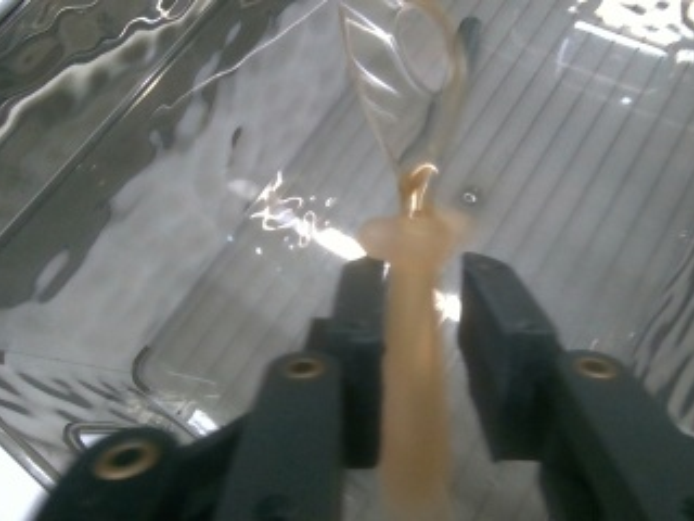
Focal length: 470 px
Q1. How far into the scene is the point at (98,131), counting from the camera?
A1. Somewhere near 5.0 inches.

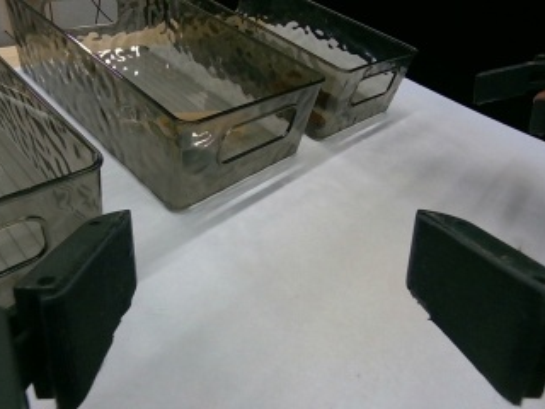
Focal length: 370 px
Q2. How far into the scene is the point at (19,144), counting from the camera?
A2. Somewhere near 10.2 inches.

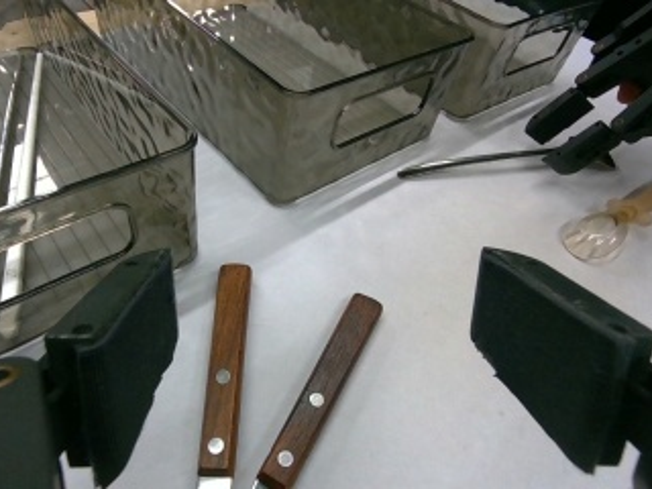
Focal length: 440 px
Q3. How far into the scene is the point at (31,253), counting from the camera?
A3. Somewhere near 8.2 inches.

